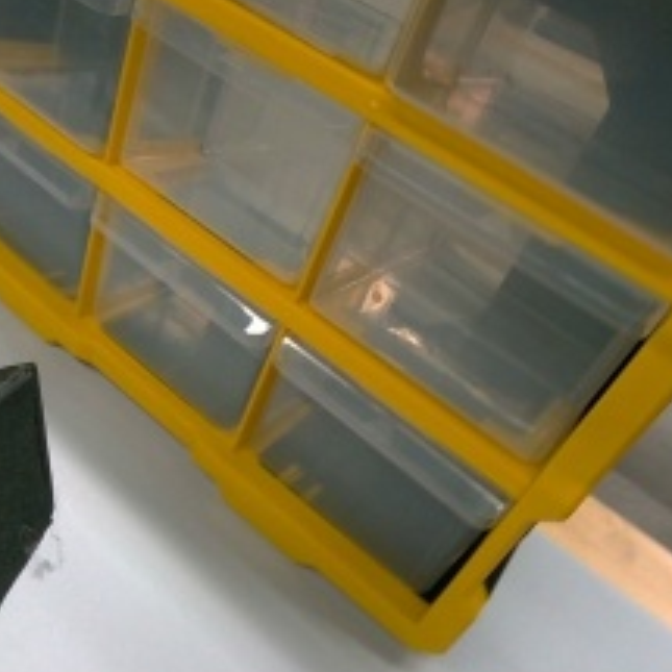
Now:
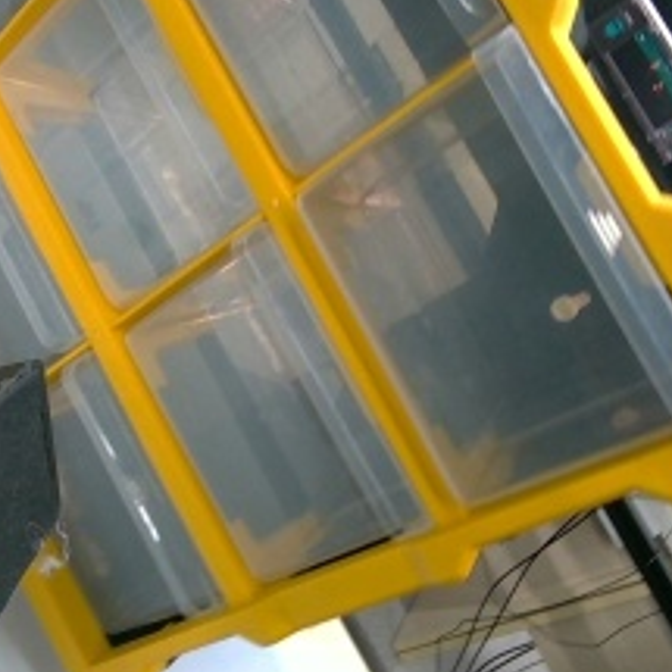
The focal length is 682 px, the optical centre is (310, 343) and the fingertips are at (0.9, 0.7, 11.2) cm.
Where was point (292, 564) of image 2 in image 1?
[556, 428]
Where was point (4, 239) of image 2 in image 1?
[182, 278]
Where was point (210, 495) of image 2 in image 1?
[464, 414]
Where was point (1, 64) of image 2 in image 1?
[122, 151]
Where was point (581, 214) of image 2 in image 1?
out of view
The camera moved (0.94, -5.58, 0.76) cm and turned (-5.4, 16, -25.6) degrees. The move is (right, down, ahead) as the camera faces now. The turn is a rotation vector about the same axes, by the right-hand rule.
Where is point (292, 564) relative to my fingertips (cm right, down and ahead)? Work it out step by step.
In image 1: (556, 428)
Lens distortion: small
Without the rotation = (556, 428) rotated by (5.4, -16, 25.6) degrees = (317, 414)
Shift in y = 414 - 564 = -150 px
Pixels from centre = 414 - 343 = 71 px
Depth = (focal length · move down - pixels from centre · move ahead) / shift = (682 · (-5.58) - 71 · 0.76) / (-150) = (-3805.56 - 53.96) / (-150) = -3859.52 / (-150) = 25.7 cm
Right of the camera = (x - centre x) · depth / focal length = (292 - 310) · 25.7 / 682 = -0.7 cm
Down from the camera = (y - centre y) · depth / focal length = (564 - 343) · 25.7 / 682 = 8.3 cm
From the fingertips = (right, down, depth) - fingertips = (-0.7, 8.3, 25.7) - (0.9, 0.7, 11.2) = (-1.6, 7.6, 14.5) cm
If I closed now, would that point be between the fingertips? no
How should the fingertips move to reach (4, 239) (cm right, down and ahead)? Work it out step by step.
In image 1: (182, 278)
Lens distortion: small
Without the rotation = (182, 278) rotated by (5.4, -16, 25.6) degrees = (33, 105)
Shift in y = 105 - 239 = -134 px
Pixels from centre = 105 - 343 = -238 px
Depth = (focal length · move down - pixels from centre · move ahead) / shift = (682 · (-5.58) - (-238) · 0.76) / (-134) = (-3805.56 - (-180.88)) / (-134) = -3624.68 / (-134) = 27.0 cm
Right of the camera = (x - centre x) · depth / focal length = (4 - 310) · 27.0 / 682 = -12.1 cm
Down from the camera = (y - centre y) · depth / focal length = (239 - 343) · 27.0 / 682 = -4.1 cm
From the fingertips = (right, down, depth) - fingertips = (-12.1, -4.1, 27.0) - (0.9, 0.7, 11.2) = (-13.0, -4.8, 15.8) cm
If I closed now, would that point be between the fingertips? no
